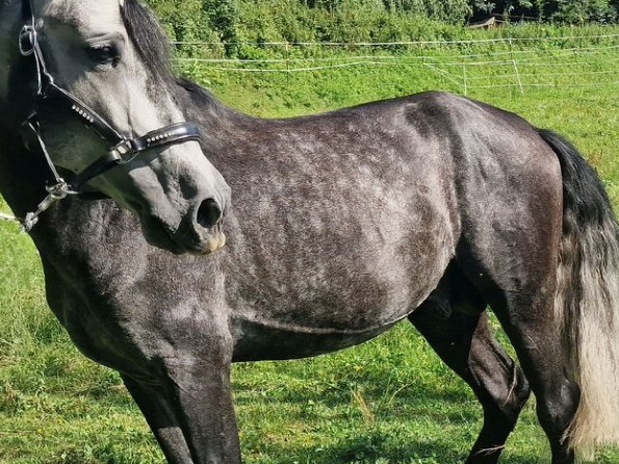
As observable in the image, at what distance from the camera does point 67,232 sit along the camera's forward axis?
321 cm

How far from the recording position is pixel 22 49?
2973mm

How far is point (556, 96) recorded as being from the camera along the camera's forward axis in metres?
22.6

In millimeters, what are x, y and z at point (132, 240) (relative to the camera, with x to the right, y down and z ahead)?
(-645, 37, 3264)

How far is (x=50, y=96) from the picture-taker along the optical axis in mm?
2968

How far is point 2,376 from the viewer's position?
747cm

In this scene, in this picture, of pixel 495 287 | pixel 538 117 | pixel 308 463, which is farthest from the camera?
pixel 538 117

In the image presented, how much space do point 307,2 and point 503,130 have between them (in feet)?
72.5

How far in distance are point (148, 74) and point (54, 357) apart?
5410 millimetres

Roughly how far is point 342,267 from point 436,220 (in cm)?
57

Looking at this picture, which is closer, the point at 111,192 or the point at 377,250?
the point at 111,192

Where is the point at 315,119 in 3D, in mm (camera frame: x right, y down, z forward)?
(34, -524, 4146)

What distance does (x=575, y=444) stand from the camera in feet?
13.7

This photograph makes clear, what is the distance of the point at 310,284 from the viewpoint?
12.0 feet

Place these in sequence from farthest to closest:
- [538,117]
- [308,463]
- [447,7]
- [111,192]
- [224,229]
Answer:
[447,7]
[538,117]
[308,463]
[224,229]
[111,192]

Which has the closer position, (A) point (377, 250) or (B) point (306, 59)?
(A) point (377, 250)

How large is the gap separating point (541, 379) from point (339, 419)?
2.39 metres

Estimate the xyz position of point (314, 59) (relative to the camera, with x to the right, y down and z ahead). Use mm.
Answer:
(161, -4289, 22354)

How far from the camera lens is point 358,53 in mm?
23417

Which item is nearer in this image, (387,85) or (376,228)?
(376,228)

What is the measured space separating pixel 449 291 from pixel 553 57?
23.7 metres

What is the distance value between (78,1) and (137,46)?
22cm

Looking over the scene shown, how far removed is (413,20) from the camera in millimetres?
25739
